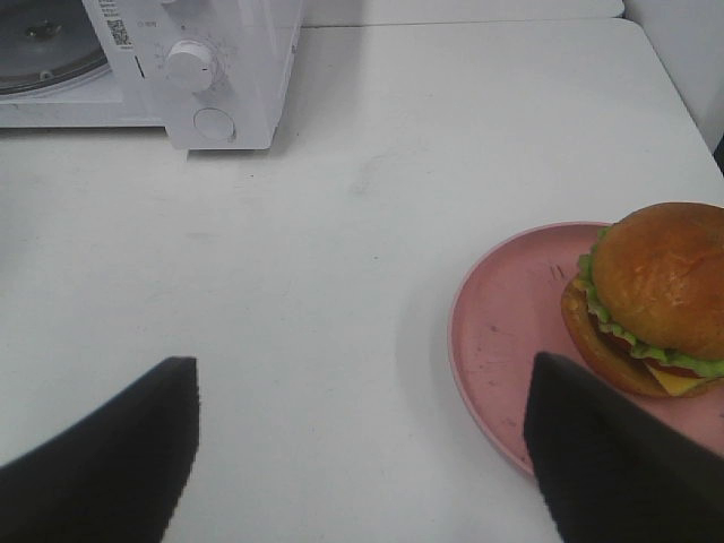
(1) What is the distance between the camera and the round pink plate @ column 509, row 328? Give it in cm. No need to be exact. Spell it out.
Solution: Forty centimetres
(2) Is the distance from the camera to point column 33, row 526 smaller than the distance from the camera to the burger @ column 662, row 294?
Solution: Yes
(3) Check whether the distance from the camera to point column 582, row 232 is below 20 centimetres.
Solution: No
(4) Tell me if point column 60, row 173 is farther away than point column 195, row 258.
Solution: Yes
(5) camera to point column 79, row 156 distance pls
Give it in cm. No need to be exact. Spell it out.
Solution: Fifty-six centimetres
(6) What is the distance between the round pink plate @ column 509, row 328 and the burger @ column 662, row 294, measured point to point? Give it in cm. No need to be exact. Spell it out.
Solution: Eleven centimetres
